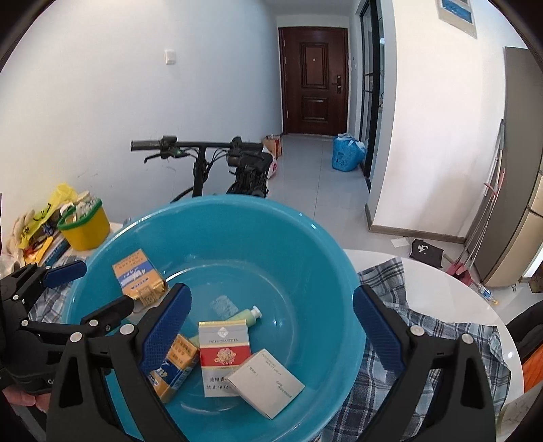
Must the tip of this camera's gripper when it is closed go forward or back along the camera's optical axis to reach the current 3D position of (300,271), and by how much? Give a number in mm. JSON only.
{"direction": "forward", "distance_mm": 118}

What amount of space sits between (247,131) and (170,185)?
1.34 meters

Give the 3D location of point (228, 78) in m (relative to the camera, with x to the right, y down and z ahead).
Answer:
(-0.371, -1.305, 1.472)

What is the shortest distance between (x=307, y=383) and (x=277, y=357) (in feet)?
0.27

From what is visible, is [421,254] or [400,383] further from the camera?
[421,254]

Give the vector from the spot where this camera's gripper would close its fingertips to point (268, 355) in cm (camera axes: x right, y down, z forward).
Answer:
(-0.3, 6.9, 2.1)

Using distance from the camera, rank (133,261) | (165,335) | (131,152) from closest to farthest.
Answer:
(165,335) → (133,261) → (131,152)

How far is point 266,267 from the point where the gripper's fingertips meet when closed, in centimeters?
16.9

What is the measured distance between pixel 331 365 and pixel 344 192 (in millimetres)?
2017

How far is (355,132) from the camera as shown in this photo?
2.68 metres

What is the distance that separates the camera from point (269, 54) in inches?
91.97

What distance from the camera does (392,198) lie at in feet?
4.20

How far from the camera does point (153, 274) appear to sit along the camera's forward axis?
21.7 centimetres

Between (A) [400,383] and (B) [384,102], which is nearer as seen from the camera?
(A) [400,383]

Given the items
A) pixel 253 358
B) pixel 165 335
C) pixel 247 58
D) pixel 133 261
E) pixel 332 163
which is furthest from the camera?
pixel 332 163

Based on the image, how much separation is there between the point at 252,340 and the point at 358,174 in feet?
7.96

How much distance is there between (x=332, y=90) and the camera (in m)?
3.02

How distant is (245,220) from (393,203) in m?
1.37

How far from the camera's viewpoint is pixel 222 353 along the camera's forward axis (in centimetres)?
18.6

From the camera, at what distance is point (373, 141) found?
1.95 meters

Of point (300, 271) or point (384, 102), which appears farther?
point (384, 102)

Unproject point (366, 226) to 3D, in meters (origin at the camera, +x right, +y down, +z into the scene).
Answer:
(0.764, -0.006, 1.544)

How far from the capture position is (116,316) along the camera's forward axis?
11.5cm

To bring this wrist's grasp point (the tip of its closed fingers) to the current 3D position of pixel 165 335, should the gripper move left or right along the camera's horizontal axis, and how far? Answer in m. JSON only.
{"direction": "left", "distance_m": 0.047}

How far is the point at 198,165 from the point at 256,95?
206.7cm

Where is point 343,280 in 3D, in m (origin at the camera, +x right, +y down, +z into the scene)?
(0.069, 0.050, 0.185)

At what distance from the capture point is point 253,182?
1.24 m
